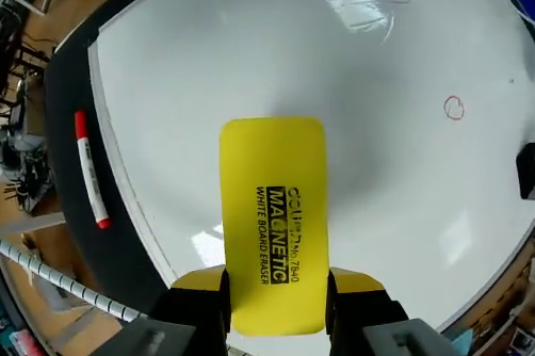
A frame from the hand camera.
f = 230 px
the yellow eraser at (274, 157)_width (mm) = 42
the yellow eraser at (274, 157) depth from viewpoint (mm) = 91
depth of the marker at (103, 221) (mm) = 186
